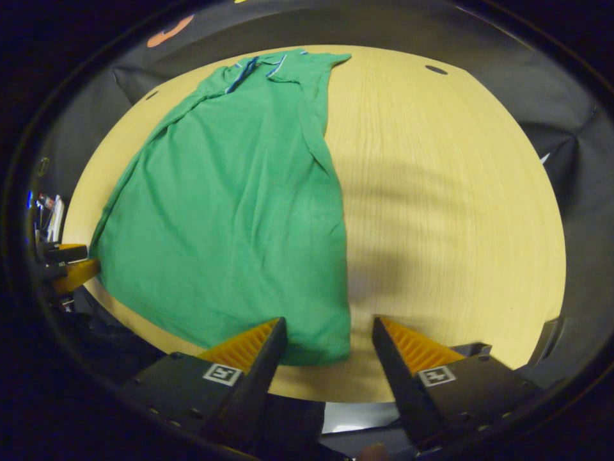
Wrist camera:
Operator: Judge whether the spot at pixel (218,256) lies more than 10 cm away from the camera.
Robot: yes
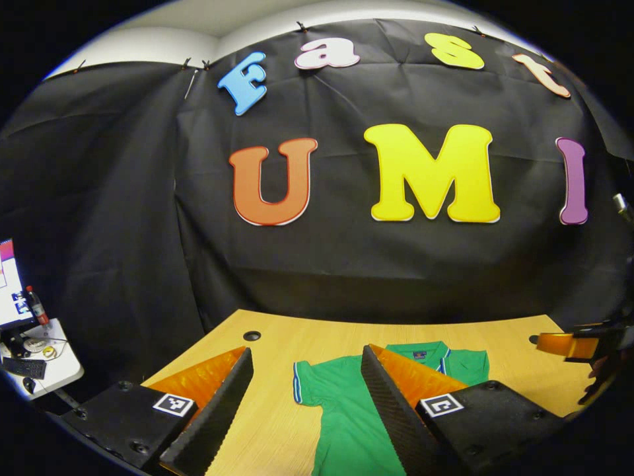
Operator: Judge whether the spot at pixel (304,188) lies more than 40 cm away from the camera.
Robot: yes
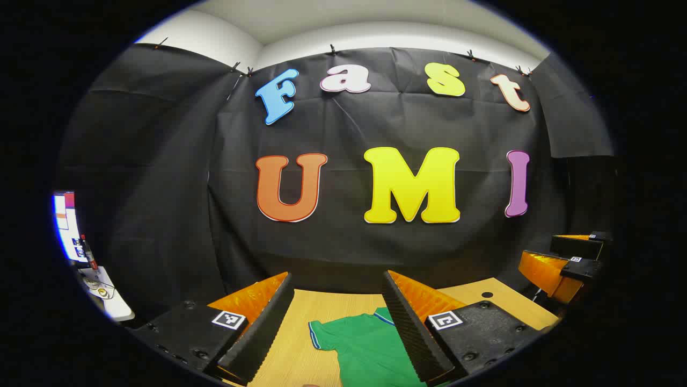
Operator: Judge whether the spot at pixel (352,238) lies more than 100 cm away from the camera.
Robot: no
